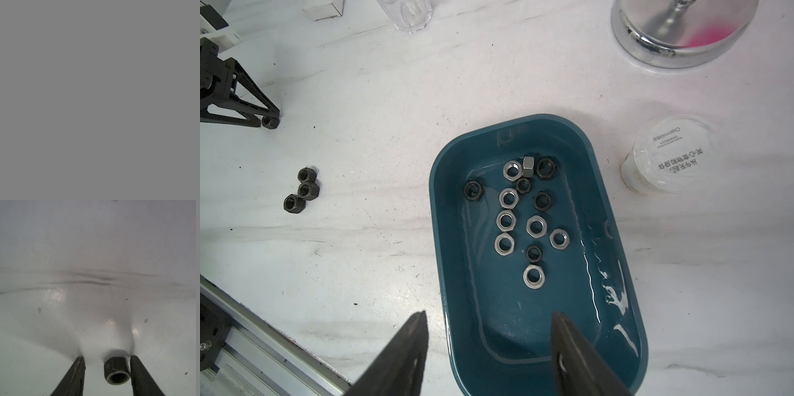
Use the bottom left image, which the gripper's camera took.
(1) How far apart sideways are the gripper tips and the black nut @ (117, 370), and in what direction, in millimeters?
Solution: right by 11
